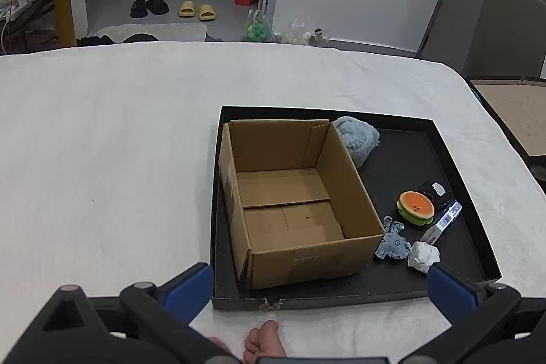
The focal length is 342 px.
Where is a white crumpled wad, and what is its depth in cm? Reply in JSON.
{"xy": [423, 256], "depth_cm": 42.0}
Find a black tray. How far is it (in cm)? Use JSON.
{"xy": [467, 246], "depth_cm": 49.4}
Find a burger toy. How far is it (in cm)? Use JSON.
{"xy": [415, 207], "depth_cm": 47.9}
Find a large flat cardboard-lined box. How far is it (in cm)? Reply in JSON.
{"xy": [530, 119], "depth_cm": 82.1}
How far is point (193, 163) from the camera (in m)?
0.489
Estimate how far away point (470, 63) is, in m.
0.920
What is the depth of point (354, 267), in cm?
38.0
